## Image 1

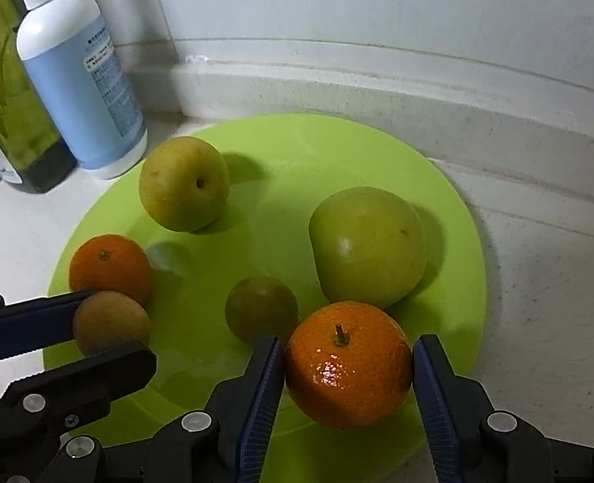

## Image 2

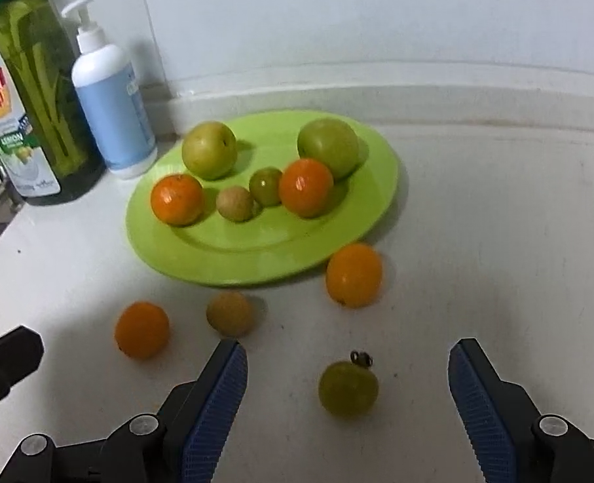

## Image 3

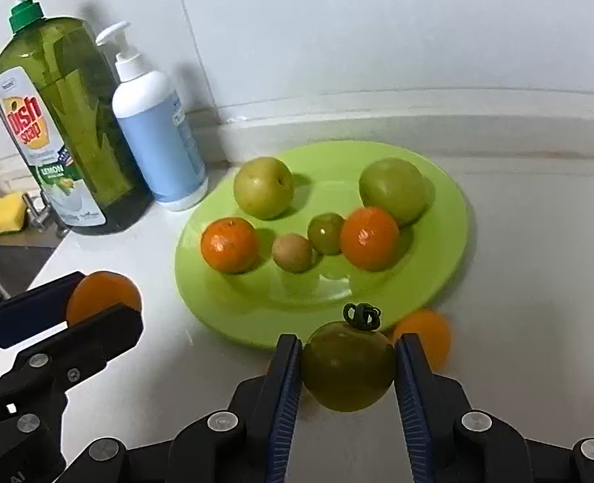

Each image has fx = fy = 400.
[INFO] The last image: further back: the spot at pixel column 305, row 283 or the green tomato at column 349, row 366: the spot at pixel column 305, row 283
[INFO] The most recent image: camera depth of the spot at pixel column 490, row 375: 19.7 cm
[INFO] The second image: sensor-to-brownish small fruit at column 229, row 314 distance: 22.4 cm
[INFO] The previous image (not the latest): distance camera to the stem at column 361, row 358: 18.7 cm
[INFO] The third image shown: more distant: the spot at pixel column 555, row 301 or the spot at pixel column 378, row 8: the spot at pixel column 378, row 8
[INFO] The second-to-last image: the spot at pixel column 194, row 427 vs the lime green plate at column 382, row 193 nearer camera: the spot at pixel column 194, row 427
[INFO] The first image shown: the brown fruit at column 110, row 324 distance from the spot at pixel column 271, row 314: 6.2 cm
